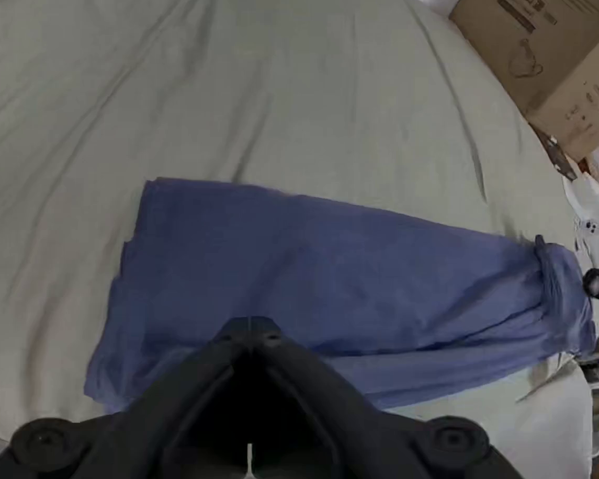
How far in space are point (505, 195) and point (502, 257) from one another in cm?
14.0

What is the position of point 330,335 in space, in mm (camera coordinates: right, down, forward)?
(24, 70, 212)

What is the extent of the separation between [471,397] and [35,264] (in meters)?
0.391

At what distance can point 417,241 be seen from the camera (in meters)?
0.278

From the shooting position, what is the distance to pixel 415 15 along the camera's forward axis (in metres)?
0.674

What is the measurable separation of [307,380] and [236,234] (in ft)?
0.502

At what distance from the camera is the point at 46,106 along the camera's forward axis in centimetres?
18.9

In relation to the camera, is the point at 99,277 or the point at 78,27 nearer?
the point at 99,277

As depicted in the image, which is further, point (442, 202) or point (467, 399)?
point (442, 202)

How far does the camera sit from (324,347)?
8.17 inches

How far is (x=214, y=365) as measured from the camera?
0.077 meters

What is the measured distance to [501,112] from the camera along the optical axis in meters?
0.570

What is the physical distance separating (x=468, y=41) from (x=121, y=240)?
1221 mm

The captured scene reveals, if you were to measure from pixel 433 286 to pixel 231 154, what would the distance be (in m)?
0.221

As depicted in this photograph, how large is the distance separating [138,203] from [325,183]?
16.2 centimetres

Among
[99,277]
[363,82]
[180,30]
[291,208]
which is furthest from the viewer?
[363,82]

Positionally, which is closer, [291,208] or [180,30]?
[291,208]

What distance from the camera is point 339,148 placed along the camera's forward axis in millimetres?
295

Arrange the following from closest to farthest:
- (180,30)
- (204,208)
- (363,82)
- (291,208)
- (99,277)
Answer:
(99,277) < (204,208) < (291,208) < (180,30) < (363,82)

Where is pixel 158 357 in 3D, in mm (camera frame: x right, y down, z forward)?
(-81, 74, 158)

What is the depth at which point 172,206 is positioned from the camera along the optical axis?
0.670ft

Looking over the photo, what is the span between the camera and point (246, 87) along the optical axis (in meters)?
0.284

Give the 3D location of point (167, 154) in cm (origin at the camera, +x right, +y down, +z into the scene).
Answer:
(-10.8, -6.9, 22.0)
